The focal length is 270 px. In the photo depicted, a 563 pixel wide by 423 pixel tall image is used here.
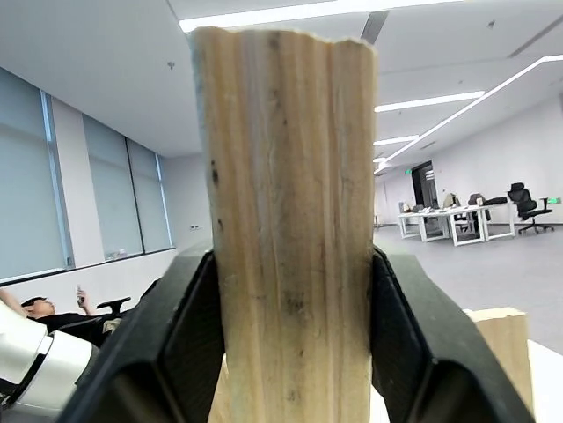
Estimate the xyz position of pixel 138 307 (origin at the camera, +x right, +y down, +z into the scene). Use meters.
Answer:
(-0.035, 0.019, 0.060)

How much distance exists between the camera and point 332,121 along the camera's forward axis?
6.7 centimetres

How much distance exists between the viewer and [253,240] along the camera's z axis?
0.071 metres

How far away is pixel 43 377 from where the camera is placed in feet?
0.809

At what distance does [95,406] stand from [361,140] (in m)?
0.076

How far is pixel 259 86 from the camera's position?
0.209 ft

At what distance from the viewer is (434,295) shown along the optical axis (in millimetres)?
61

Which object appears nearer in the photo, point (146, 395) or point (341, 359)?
point (146, 395)

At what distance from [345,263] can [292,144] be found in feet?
0.112

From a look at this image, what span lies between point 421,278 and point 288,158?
4.5 centimetres

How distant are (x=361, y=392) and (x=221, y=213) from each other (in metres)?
0.070

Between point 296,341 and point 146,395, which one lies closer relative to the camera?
point 146,395

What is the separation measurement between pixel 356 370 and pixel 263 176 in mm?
64

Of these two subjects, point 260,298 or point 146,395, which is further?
point 260,298

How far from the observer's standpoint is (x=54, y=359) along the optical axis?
25.7 centimetres

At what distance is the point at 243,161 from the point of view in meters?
0.067

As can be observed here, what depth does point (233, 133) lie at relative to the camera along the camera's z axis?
0.216 feet

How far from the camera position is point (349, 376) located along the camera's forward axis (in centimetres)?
8.1

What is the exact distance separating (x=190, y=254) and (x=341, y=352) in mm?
53

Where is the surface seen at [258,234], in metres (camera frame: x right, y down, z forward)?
(-0.009, 0.003, 0.070)

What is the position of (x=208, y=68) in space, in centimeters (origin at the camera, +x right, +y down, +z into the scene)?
(-2.0, -3.7, 6.4)
